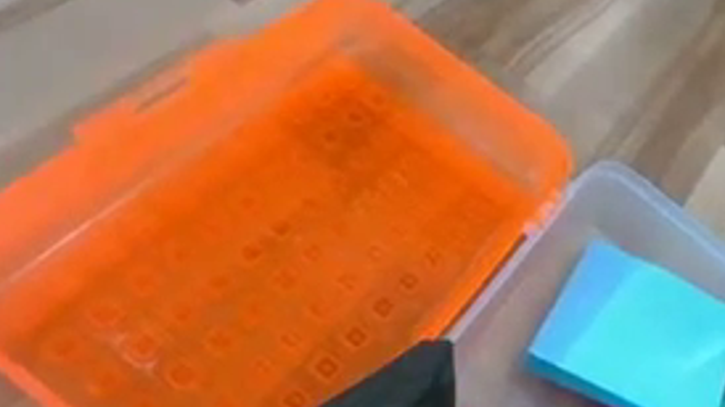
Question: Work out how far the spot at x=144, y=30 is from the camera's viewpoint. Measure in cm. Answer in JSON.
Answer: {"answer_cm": 40.1}

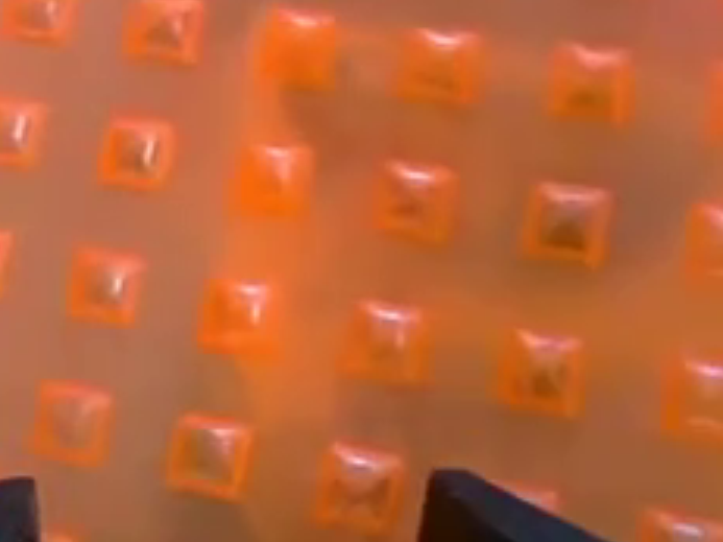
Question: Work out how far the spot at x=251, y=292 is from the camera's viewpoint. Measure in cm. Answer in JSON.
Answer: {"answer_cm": 12.2}

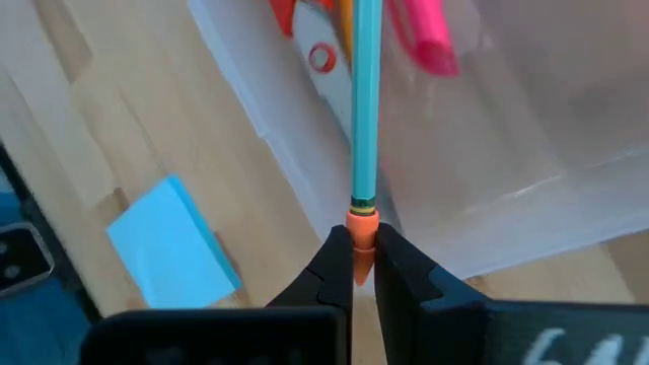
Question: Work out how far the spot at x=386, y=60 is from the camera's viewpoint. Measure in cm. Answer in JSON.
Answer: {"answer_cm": 12.7}

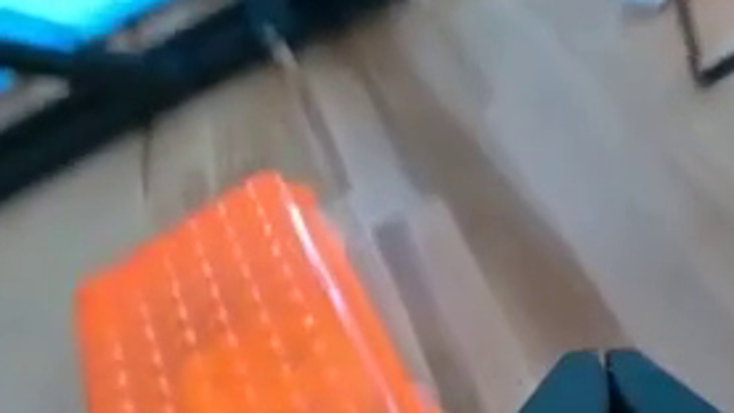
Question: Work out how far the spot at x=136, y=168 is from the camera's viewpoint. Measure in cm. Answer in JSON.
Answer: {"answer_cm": 66.3}

